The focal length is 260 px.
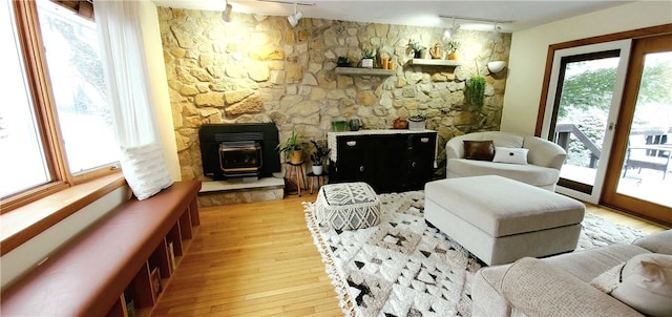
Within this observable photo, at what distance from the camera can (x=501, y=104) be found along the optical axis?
432 cm

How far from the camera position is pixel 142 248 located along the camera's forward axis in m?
1.41

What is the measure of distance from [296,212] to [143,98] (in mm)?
1799

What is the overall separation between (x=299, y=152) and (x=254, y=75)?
3.70 ft

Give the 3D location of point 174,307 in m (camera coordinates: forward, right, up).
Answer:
(1.59, -0.98, -0.90)

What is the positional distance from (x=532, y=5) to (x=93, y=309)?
4297mm

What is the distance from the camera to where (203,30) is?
3082 mm

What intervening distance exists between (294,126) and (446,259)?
244cm

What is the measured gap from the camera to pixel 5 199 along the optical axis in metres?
1.38

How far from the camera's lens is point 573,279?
0.87 metres

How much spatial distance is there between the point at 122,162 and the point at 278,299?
5.17ft

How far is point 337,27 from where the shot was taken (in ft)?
11.4

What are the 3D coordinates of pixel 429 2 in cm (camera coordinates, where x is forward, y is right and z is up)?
(282, 101, 168)

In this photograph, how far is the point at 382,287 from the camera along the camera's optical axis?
171 centimetres

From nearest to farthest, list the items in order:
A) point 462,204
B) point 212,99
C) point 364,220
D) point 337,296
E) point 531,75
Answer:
point 337,296
point 462,204
point 364,220
point 212,99
point 531,75

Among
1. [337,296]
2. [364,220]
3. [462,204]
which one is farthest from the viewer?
[364,220]

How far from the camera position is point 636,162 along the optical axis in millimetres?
2906

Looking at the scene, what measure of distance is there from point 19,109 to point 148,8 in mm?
1786

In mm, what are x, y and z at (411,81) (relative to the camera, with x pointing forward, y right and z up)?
(3908, 1118, 1149)

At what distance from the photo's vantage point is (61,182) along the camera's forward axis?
1730mm

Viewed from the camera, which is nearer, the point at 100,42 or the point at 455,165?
the point at 100,42

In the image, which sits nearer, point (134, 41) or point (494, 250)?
point (494, 250)
